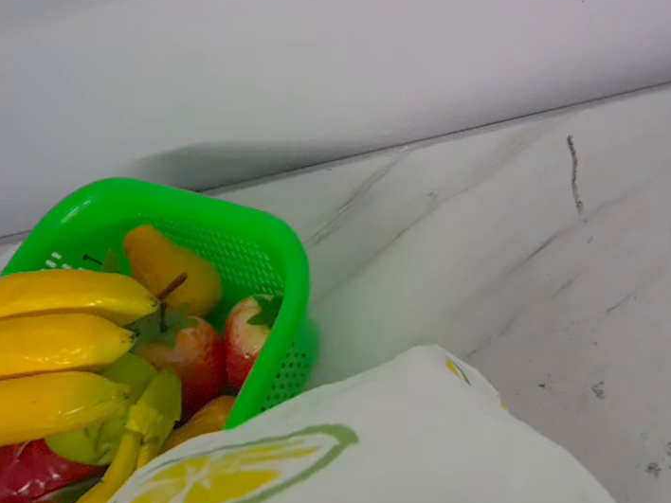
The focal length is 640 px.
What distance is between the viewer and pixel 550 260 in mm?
451

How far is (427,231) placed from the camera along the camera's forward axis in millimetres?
511

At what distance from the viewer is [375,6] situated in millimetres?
465

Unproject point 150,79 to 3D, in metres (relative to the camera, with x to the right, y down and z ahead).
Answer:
(-0.143, -0.132, 0.554)

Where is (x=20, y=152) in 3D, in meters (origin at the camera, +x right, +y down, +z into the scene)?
(-0.278, -0.087, 0.649)

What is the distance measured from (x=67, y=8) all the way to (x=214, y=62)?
104 millimetres

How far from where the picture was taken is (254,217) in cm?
45.8

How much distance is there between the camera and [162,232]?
543mm

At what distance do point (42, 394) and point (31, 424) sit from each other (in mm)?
16

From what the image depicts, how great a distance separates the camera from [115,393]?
1.294ft

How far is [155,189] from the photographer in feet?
1.685

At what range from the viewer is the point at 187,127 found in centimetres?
59.4

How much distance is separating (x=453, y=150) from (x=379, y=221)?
8.5 centimetres

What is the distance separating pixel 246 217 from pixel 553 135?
24.9 cm

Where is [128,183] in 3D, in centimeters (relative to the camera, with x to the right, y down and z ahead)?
(-15.1, -5.0, 52.9)

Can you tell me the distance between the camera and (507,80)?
1.660ft

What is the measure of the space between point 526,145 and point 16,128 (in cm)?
44.6
